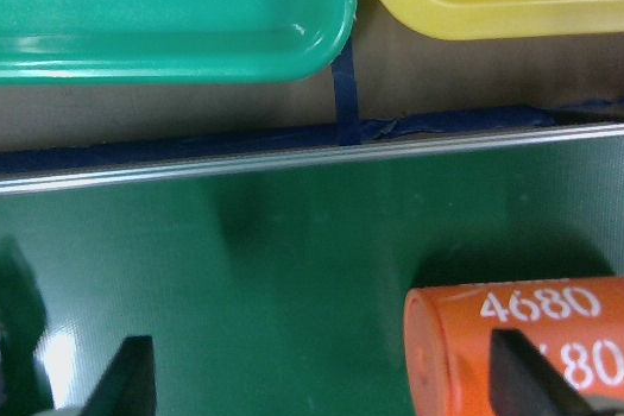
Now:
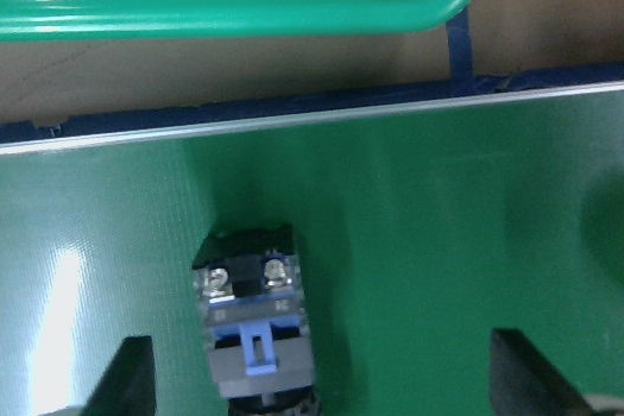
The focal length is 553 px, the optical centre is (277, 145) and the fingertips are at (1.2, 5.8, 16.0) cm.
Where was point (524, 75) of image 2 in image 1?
[410, 119]
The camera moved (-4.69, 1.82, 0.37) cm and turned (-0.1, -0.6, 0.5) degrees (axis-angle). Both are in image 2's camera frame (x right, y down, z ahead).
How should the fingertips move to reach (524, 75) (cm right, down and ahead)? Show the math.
In image 1: (410, 119)
Lens distortion: small
Without the rotation = (410, 119) rotated by (0.1, 0.6, -0.5) degrees = (416, 117)
Disparity in x = 416 - 524 = -108 px
Pixels from centre = 416 - 277 = 139 px
Depth = (focal length * move right - pixels from centre * move ahead) / disparity = (553 * (-4.69) - 139 * 0.37) / (-108) = (-2593.57 - 51.43) / (-108) = -2645 / (-108) = 24.5 cm
Right of the camera = (x - centre x) * depth / focal length = (524 - 277) * 24.5 / 553 = 10.9 cm
Down from the camera = (y - centre y) * depth / focal length = (75 - 145) * 24.5 / 553 = -3.1 cm
Offset = (right, down, depth) - fingertips = (10.9, -3.1, 24.5) - (1.2, 5.8, 16.0) = (9.7, -8.9, 8.5) cm
If I closed now, would that point be between the fingertips? no
